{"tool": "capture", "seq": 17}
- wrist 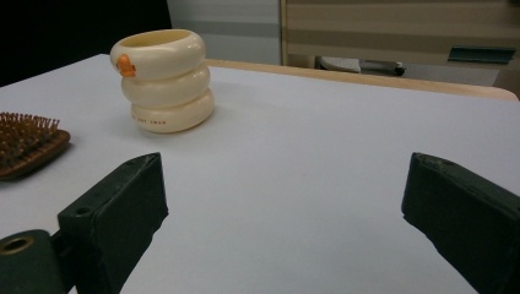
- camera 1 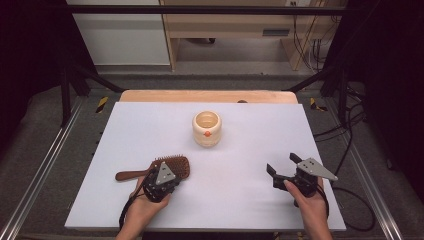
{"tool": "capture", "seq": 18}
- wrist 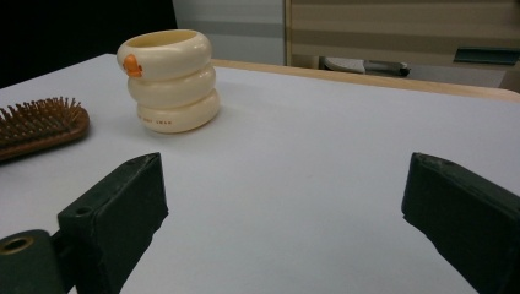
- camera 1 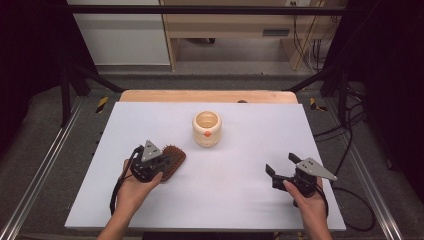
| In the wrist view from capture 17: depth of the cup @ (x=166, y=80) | 27.9 centimeters |
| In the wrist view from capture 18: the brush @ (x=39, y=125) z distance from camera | 30.1 centimeters |
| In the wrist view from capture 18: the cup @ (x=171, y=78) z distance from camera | 27.8 centimeters |
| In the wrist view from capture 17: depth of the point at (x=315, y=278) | 16.1 centimeters |
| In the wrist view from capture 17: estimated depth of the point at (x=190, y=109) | 30.5 centimeters |
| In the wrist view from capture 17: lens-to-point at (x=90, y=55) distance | 137.2 centimeters |
